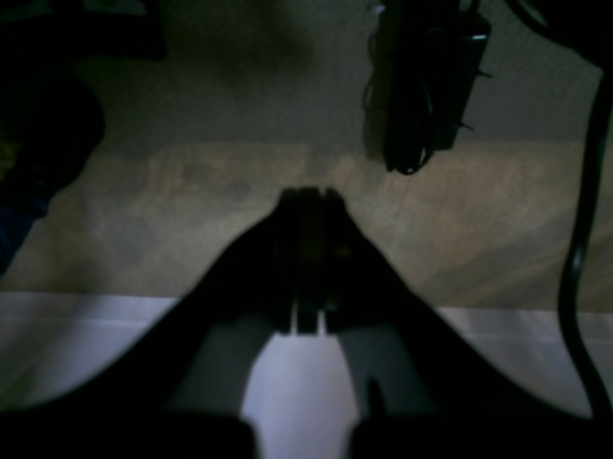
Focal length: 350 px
> Which is the more distant of pixel x=79, y=298 and pixel x=394, y=219?
[A] pixel x=394, y=219
[B] pixel x=79, y=298
[B]
> Report the depth value at pixel x=442, y=173.
[A] 42.6 inches
[B] 14.9 inches
[C] 21.1 inches
[D] 30.0 inches
[D]
> Which one is more in the foreground, pixel x=320, y=46 or pixel x=66, y=250?
[A] pixel x=66, y=250
[B] pixel x=320, y=46
[B]
> For the log: distance between pixel x=96, y=348 and pixel x=442, y=173?
[A] 349.3 inches
[B] 43.4 inches
[C] 87.0 inches
[D] 174.3 inches
[B]
> How far apart are pixel x=66, y=250 and pixel x=79, y=298 in real space, point to point?
[A] 4.4 inches
[B] 9.3 inches
[B]
> distance camera pixel x=96, y=348
[A] 41.3 inches
[B] 85.1 inches
[A]
